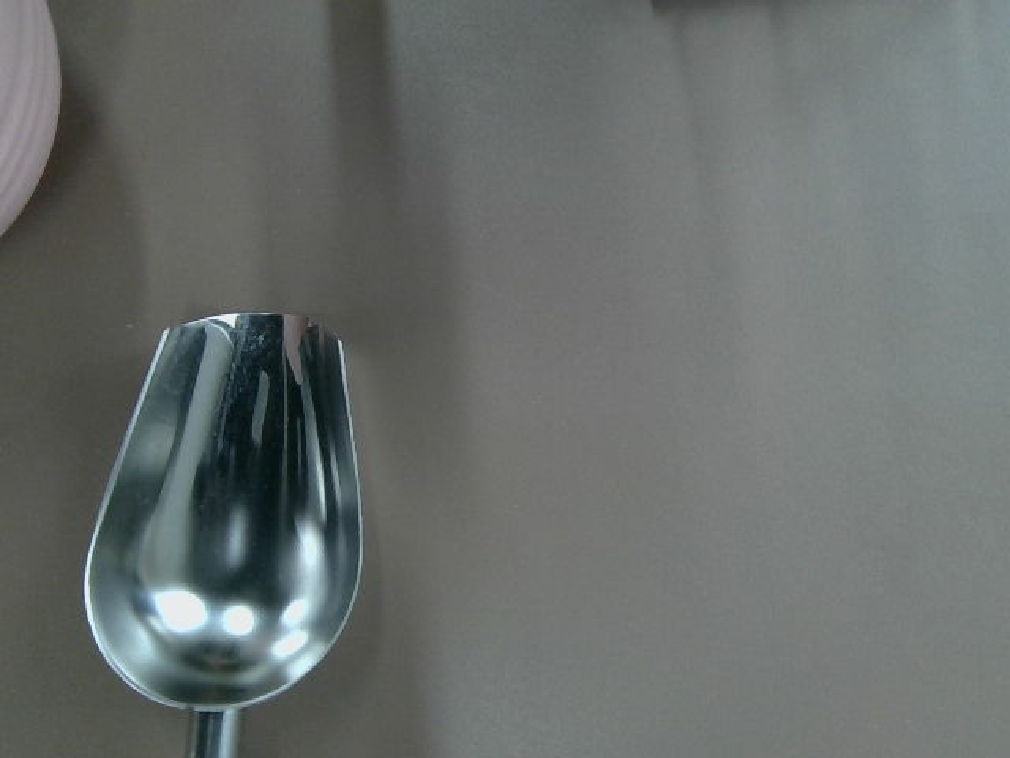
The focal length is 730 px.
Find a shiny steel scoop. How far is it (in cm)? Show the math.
Position in the image: (228, 523)
Endpoints: (182, 708), (297, 317)
Size in the image = √((297 − 182)² + (708 − 317)²) = 408 px
Real size ≈ 14.7 cm
Distance = focal length × real size / size in the image = 730 × 14.7 / 408 = 26.3 cm
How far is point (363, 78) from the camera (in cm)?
31.0
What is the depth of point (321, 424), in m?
0.28
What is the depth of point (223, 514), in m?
0.27
